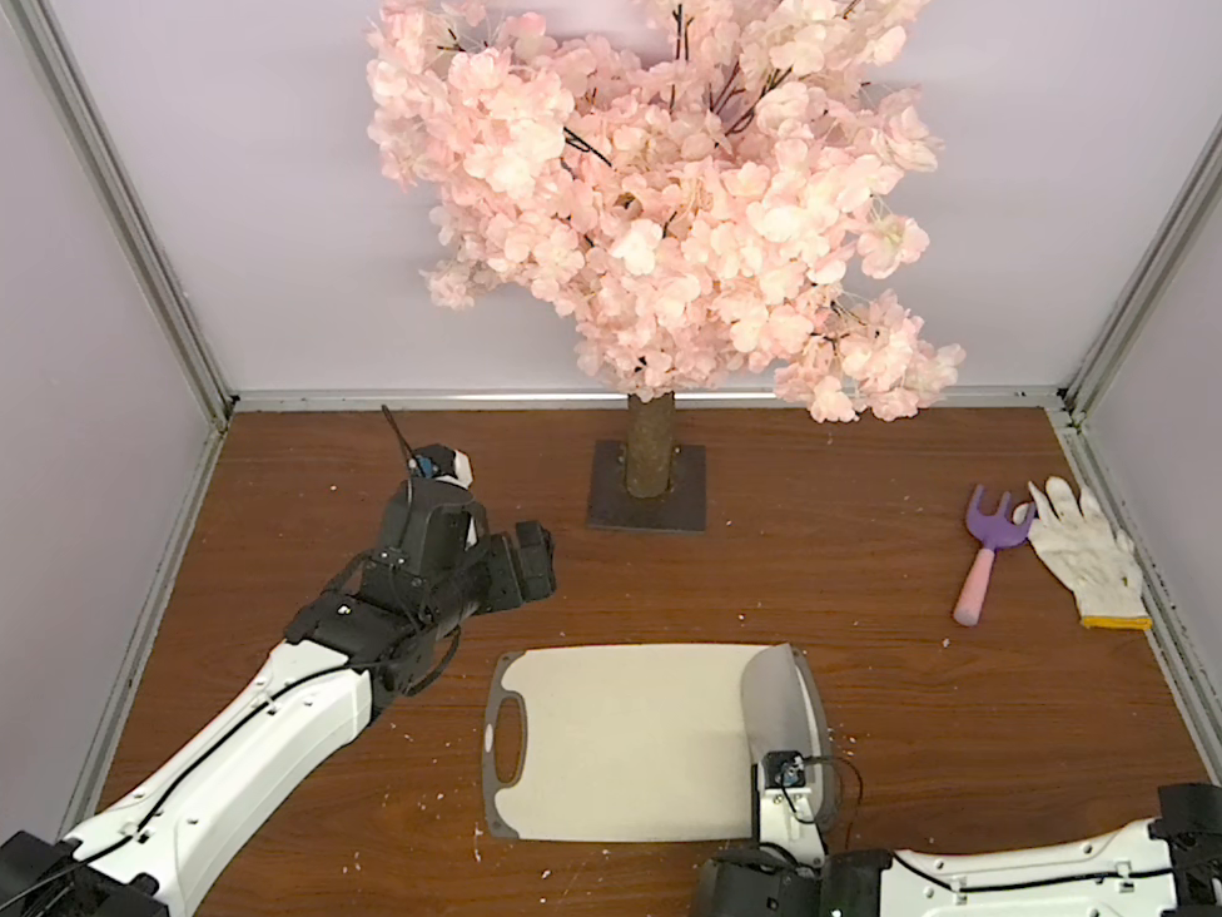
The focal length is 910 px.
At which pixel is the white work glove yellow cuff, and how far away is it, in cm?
(1102, 568), 105.4 cm
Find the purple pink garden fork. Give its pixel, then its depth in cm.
(999, 529), 107.5 cm
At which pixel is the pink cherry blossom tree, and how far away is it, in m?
(711, 188), 0.659 m
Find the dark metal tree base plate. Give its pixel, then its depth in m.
(611, 501), 1.125 m
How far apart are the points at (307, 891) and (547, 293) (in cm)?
58.7
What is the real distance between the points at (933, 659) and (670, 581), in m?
0.30
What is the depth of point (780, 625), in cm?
102.0
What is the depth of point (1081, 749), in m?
0.91
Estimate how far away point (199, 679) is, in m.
1.00
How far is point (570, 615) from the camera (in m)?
1.03
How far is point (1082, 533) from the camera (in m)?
1.09
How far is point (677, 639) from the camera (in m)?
1.01
